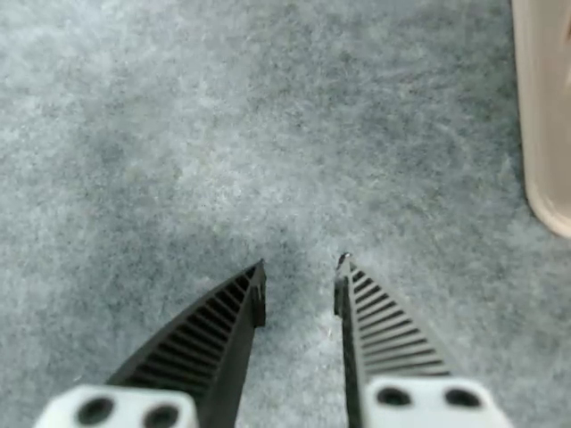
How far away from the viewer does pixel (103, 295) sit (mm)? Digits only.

167

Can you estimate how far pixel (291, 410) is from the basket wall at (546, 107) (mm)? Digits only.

136

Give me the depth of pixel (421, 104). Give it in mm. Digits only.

158

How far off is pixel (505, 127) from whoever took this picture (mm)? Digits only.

149

